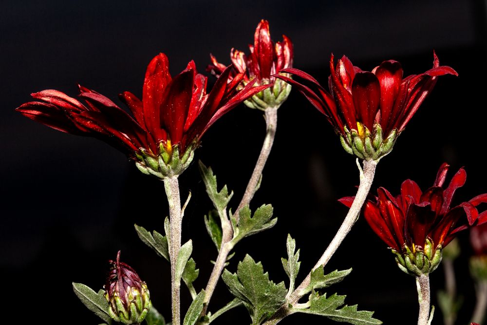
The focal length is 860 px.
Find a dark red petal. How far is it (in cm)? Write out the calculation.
Location: (156, 94)
Edge pixels: (154, 137), (159, 53)
Size in pixels = sqrt((159 - 154)^2 + (137 - 53)^2) = 84 px
Actual size: about 1.7 cm
Depth = focal length * actual size / size in pixels = 860 * 1.7 / 84 = 17.4 cm
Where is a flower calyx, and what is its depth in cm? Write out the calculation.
Location: (164, 160)
Edge pixels: (135, 164), (194, 155)
Size in pixels = sqrt((194 - 135)^2 + (164 - 155)^2) = 60 px
Actual size: about 1.3 cm
Depth = focal length * actual size / size in pixels = 860 * 1.3 / 60 = 18.6 cm
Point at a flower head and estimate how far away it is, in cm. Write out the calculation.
Location: (153, 115)
Edge pixels: (16, 109), (268, 86)
Size in pixels = sqrt((268 - 16)^2 + (109 - 86)^2) = 253 px
Actual size: about 5.2 cm
Depth = focal length * actual size / size in pixels = 860 * 5.2 / 253 = 17.7 cm
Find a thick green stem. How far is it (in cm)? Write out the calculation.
Location: (242, 203)
Edge pixels: (201, 313), (277, 107)
Size in pixels = sqrt((277 - 201)^2 + (313 - 107)^2) = 220 px
Actual size: about 5.3 cm
Depth = focal length * actual size / size in pixels = 860 * 5.3 / 220 = 20.7 cm
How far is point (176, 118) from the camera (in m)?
0.175
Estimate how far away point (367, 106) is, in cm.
18.2
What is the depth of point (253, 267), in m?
0.173
